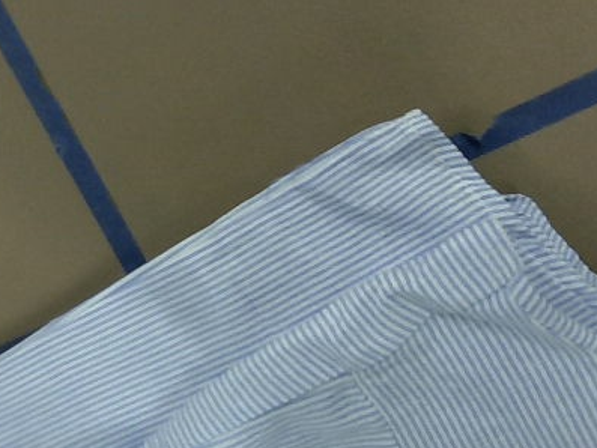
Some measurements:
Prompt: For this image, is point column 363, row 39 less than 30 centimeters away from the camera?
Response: Yep.

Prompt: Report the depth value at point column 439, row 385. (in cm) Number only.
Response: 22.5

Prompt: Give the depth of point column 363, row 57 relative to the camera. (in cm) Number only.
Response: 21.5

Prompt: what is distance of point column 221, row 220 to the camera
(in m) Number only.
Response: 0.232

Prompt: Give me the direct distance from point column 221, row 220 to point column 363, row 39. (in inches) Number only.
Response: 2.9

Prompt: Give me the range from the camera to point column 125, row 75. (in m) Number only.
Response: 0.232

